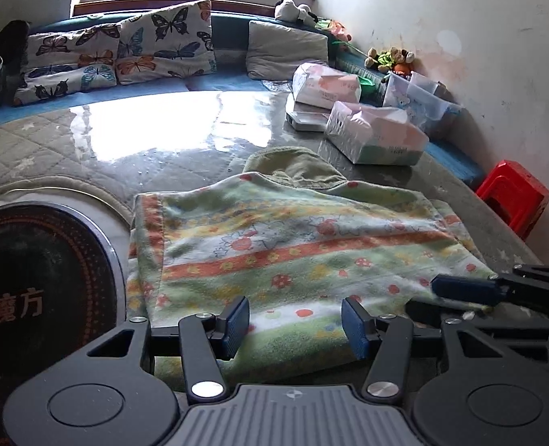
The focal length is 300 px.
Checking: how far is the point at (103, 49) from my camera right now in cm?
125 centimeters.
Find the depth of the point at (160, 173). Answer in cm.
That's 28 centimeters.
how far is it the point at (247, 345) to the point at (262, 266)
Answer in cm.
I get 6 centimeters.
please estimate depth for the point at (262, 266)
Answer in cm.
About 19 centimeters from the camera.
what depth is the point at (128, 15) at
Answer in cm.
130 centimeters.
